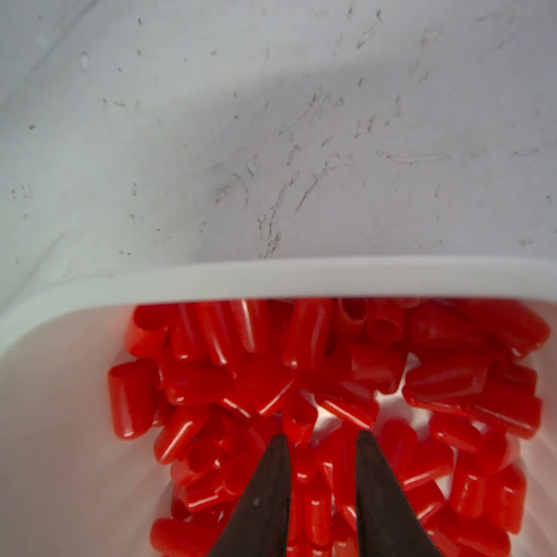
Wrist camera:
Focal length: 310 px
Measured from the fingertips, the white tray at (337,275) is 6.7 cm away.
